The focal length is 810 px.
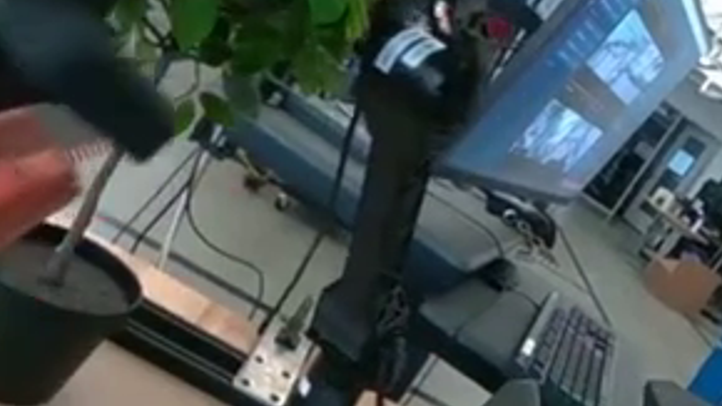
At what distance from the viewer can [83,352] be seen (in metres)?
0.642

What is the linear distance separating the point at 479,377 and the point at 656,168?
493.7 cm

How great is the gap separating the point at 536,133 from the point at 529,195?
27.0 cm

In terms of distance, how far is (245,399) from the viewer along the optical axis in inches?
30.93

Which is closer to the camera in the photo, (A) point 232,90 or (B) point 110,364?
(A) point 232,90

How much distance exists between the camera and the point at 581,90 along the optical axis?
1188mm

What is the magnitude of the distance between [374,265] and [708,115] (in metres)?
5.371

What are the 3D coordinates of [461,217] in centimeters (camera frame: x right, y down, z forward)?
(18.3, 2.7, 144.3)

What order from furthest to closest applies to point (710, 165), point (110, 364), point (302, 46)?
point (710, 165)
point (110, 364)
point (302, 46)

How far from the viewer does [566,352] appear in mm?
1175

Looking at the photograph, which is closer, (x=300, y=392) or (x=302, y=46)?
(x=302, y=46)

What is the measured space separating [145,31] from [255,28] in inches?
2.65

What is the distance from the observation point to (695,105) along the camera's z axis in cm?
545.3

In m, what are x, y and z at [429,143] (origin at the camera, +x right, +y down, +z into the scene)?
(0.051, -0.043, 0.588)

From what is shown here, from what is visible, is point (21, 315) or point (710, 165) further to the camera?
point (710, 165)

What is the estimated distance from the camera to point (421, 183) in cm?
61.7

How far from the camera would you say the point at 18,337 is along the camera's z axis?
1.993 ft

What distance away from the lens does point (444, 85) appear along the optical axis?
56.2cm

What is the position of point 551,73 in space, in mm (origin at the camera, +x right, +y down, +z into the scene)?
(252, -171, 1054)

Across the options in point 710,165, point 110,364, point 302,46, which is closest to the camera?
point 302,46

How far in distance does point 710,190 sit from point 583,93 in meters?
4.714

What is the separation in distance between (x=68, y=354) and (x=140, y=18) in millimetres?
251

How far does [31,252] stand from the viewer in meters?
0.667
